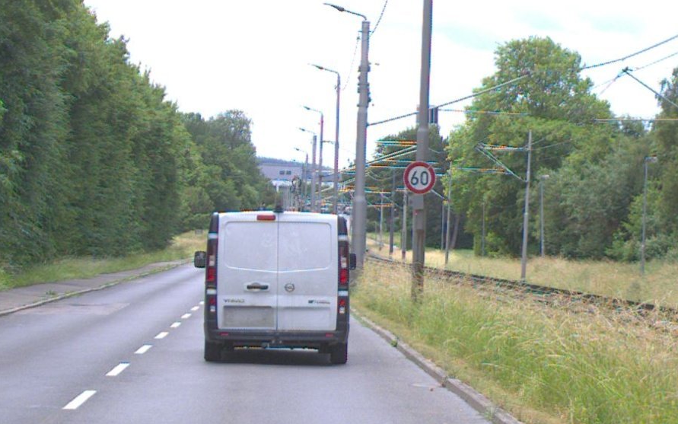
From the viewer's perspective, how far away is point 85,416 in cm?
2162

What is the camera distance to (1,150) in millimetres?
66419

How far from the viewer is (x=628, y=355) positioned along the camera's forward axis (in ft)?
64.6

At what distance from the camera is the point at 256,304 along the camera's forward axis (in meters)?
32.2

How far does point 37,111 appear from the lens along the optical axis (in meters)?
77.9

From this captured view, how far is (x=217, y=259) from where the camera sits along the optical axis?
118 ft

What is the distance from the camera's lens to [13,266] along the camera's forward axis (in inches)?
2622

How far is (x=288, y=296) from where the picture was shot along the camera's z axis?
3219cm

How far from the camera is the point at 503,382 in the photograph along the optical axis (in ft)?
88.2
